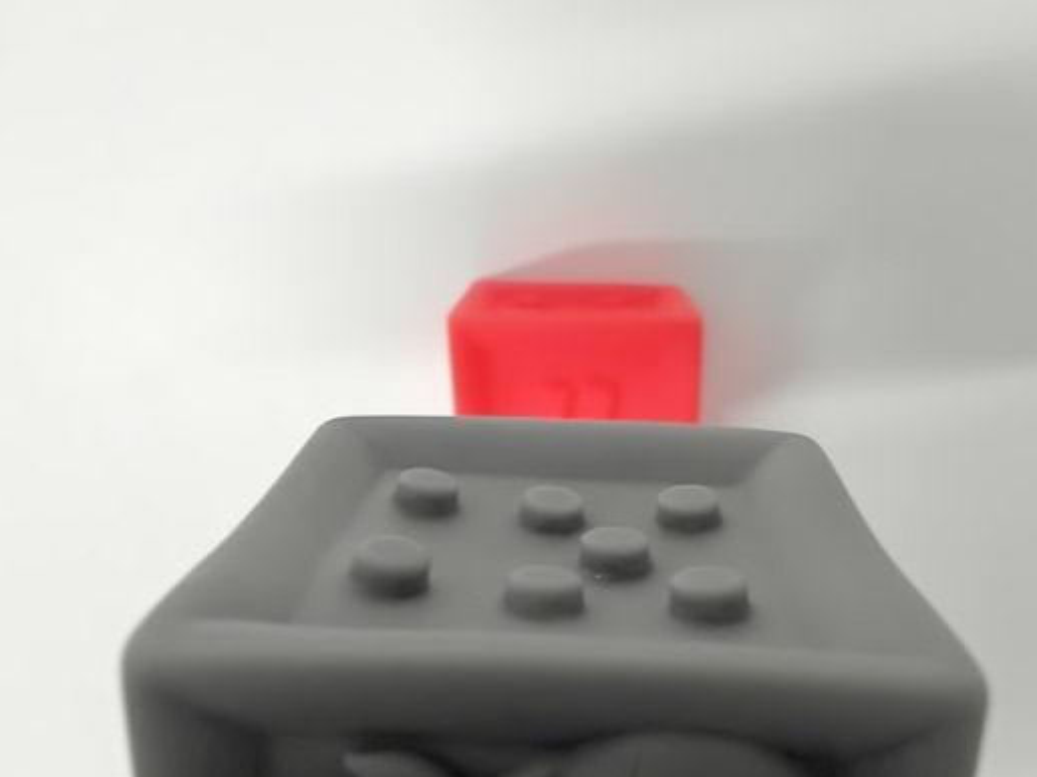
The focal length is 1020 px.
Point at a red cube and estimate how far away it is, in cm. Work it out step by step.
Location: (576, 351)
Endpoints: (451, 346), (700, 354)
Apparent size = sqrt((700 - 451)**2 + (354 - 346)**2) = 249 px
Physical size ~ 5.4 cm
Depth = focal length * physical size / apparent size = 1020 * 5.4 / 249 = 22.1 cm
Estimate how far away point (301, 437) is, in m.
0.276
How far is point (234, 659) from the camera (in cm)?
6.8
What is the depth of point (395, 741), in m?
0.070
